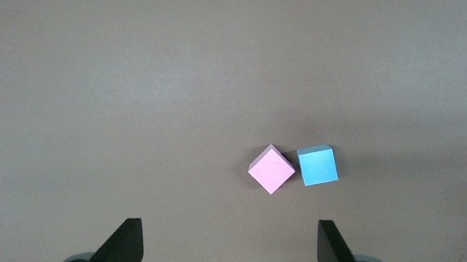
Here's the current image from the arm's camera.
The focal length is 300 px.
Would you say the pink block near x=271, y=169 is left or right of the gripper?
right
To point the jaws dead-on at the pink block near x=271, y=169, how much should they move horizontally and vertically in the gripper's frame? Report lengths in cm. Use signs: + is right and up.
[5.1, -5.3]
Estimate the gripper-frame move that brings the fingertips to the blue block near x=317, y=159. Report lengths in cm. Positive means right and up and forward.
[13.4, -3.4, 37.5]
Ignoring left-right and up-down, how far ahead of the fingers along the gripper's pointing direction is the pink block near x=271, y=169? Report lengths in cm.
37.9
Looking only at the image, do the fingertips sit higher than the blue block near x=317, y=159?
no
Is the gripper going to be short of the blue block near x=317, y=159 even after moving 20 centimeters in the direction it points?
yes
